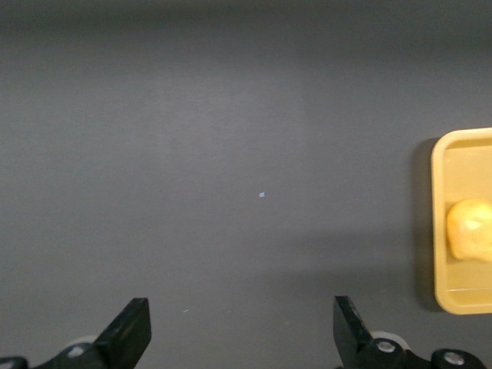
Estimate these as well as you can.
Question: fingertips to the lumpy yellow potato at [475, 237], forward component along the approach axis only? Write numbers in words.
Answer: twenty-five centimetres

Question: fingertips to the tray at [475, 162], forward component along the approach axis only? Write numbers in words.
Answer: thirty centimetres

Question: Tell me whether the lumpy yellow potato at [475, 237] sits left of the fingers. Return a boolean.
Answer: false

